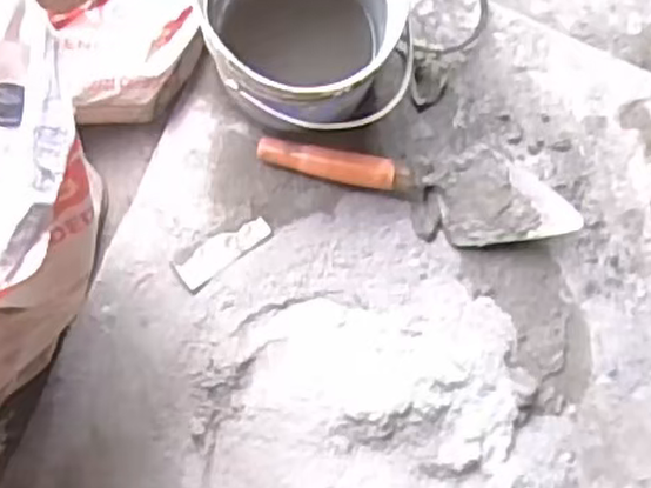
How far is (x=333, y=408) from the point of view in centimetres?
80.8

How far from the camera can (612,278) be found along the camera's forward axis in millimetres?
918

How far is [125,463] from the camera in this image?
2.852 ft

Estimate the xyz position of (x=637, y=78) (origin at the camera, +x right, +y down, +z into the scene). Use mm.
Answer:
(335, -178, 928)

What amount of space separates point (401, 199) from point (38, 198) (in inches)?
18.60

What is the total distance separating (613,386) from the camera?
91.1cm

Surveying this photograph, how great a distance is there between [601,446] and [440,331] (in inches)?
8.47

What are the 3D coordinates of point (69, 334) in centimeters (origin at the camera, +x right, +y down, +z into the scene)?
(-25.7, 9.1, 86.0)

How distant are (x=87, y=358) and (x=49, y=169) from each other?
401 mm

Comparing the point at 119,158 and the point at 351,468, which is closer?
the point at 351,468

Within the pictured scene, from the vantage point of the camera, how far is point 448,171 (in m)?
0.898

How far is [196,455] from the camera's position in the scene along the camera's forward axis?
33.17 inches

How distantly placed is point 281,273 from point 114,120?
0.757 ft

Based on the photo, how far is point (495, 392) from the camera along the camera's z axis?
854 millimetres

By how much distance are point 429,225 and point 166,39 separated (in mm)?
326

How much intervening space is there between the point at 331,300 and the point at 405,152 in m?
0.180

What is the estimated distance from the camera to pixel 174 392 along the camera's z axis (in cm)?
85.8

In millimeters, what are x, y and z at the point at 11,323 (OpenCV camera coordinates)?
(-241, 61, 653)

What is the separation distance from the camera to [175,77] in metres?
0.886
